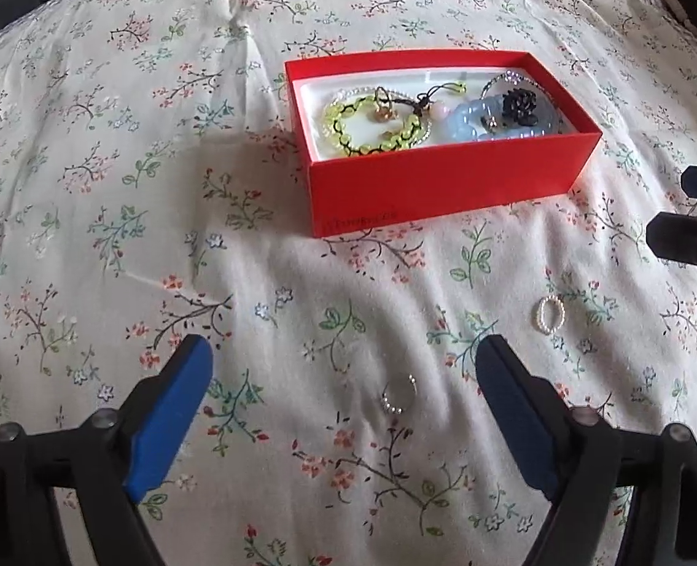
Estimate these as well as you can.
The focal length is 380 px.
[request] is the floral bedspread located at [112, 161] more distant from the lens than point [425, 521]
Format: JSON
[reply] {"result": true}
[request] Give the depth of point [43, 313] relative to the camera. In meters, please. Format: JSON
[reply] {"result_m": 0.173}
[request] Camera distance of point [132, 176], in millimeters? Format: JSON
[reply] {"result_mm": 211}
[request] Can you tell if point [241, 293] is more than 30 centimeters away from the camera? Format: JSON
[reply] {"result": false}
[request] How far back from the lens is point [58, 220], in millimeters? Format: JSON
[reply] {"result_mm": 201}
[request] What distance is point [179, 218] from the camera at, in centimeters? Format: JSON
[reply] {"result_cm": 19.9}
